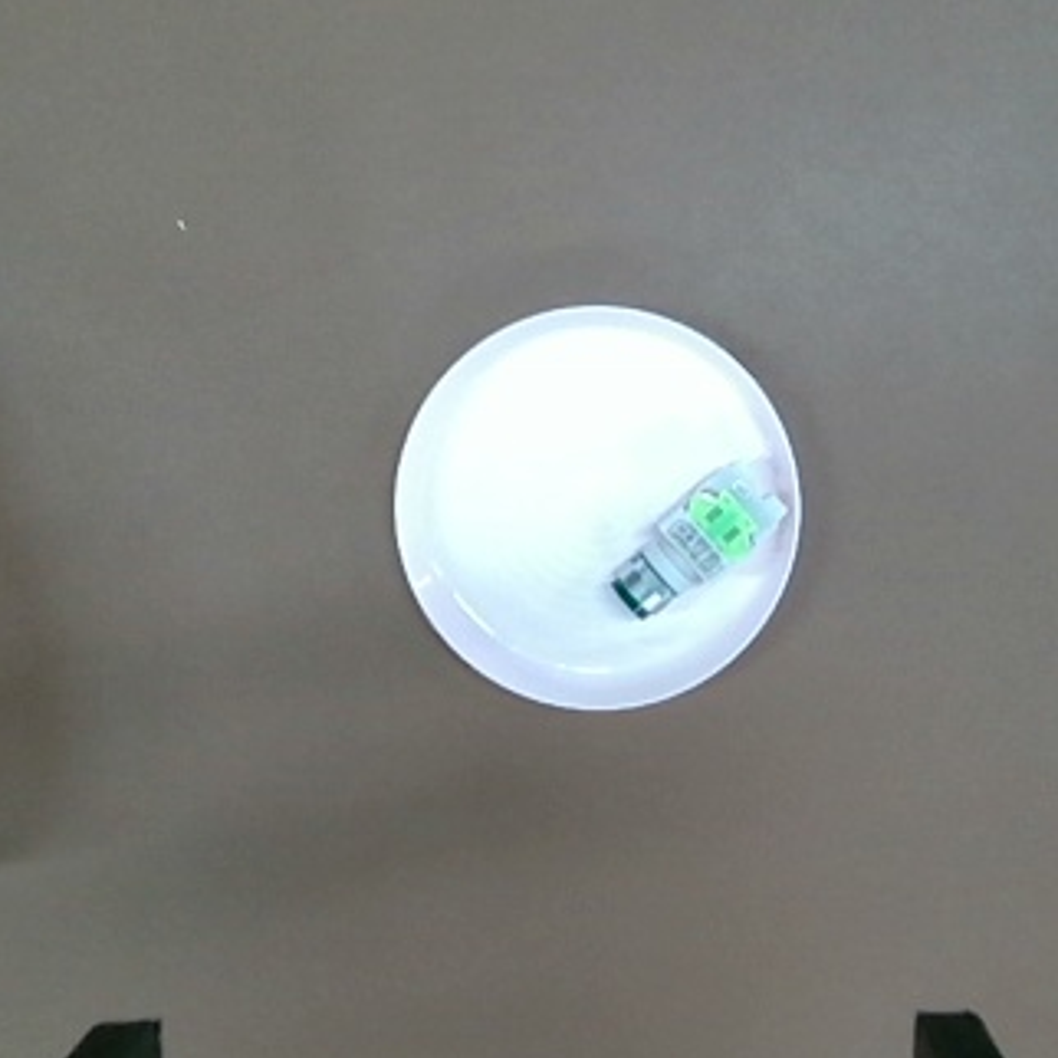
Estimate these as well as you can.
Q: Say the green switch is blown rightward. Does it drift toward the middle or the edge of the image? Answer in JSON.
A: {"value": "the edge"}
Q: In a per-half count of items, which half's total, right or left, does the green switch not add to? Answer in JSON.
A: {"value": "left"}
